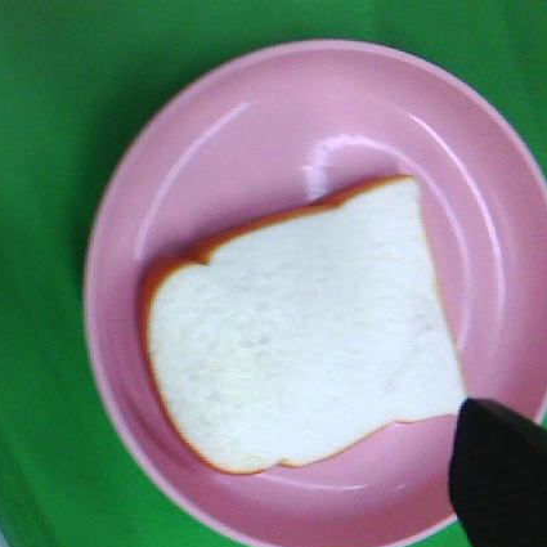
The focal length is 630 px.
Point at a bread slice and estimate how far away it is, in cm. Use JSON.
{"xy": [297, 337], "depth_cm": 25.9}
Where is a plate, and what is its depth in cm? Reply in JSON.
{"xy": [300, 121], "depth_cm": 26.8}
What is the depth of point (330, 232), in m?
0.259
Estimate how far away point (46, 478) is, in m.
0.272
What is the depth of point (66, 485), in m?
0.274
